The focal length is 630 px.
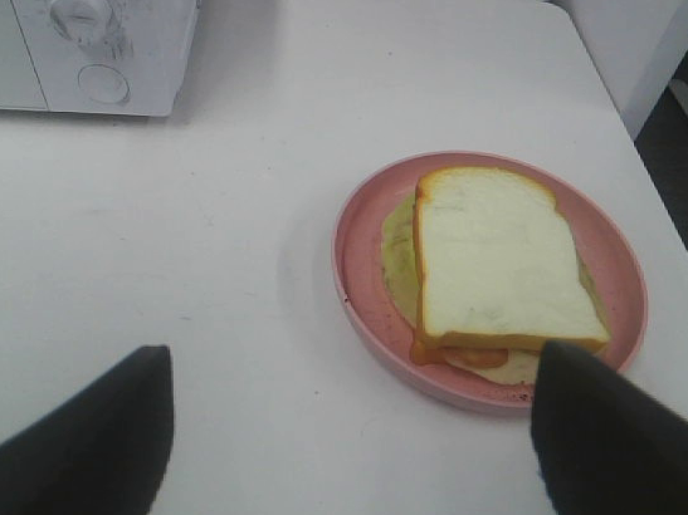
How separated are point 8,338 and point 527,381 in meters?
0.315

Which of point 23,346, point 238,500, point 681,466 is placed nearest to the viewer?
point 681,466

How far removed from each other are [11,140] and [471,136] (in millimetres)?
376

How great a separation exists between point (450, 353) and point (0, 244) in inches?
12.19

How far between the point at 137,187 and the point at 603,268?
34.4cm

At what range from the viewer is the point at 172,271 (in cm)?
43.1

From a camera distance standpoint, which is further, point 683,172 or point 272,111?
point 683,172

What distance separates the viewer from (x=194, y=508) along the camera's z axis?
1.111 ft

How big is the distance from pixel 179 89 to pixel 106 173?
0.101 m

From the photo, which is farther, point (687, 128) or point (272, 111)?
point (687, 128)

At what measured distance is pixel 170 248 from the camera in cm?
44.3

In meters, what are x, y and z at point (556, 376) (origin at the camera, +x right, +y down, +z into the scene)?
(0.037, 0.021, 0.110)

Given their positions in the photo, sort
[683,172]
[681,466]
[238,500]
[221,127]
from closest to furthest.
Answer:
[681,466], [238,500], [221,127], [683,172]

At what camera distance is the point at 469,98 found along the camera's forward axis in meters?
0.581

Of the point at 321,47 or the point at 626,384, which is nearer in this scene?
the point at 626,384

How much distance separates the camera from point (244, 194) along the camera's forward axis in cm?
48.1

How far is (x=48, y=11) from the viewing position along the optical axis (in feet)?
1.405

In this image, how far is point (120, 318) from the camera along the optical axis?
0.406 meters

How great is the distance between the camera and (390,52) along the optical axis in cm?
61.8

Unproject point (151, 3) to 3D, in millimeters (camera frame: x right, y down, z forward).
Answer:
(-132, -175, 429)

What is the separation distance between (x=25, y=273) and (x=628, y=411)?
16.33 inches

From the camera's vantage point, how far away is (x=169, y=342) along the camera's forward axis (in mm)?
397

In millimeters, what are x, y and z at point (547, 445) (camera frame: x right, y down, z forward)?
(37, 34, 115)
